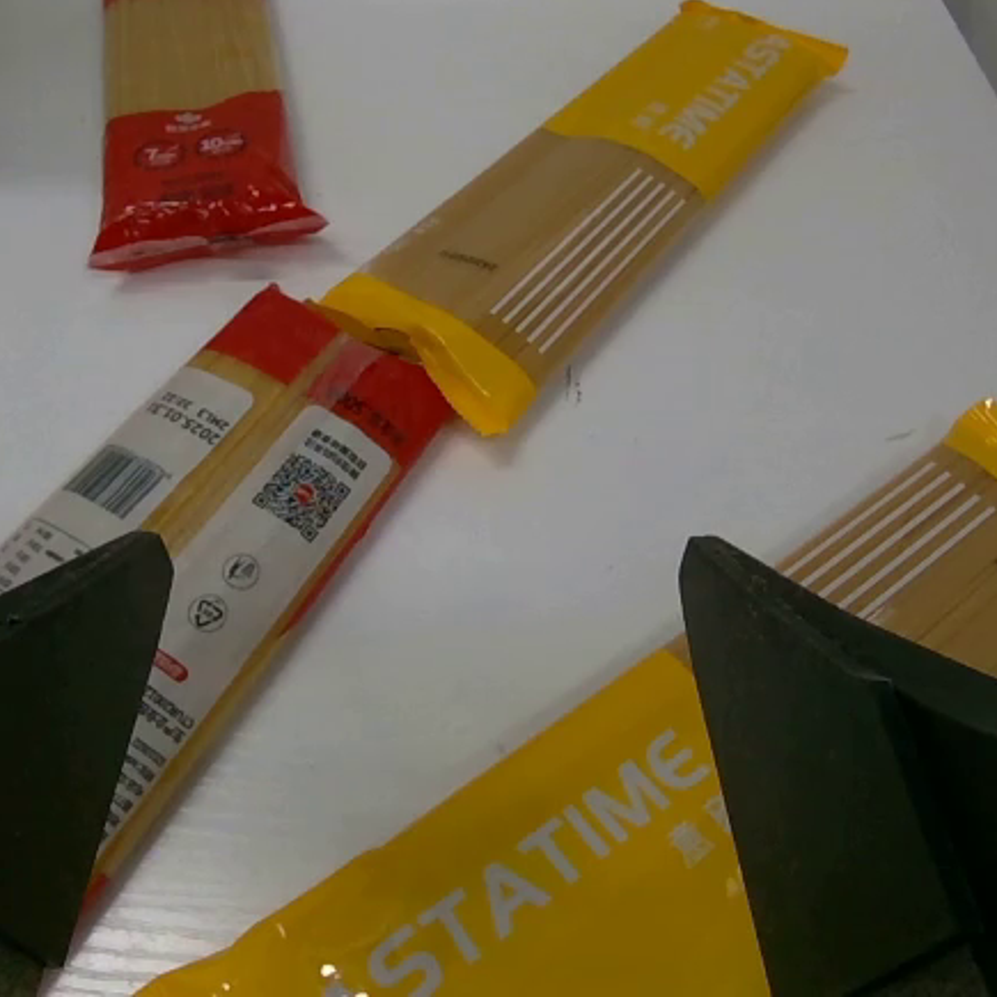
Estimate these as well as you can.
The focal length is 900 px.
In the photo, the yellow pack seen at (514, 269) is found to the right of the gripper.
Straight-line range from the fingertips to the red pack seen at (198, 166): 27cm.
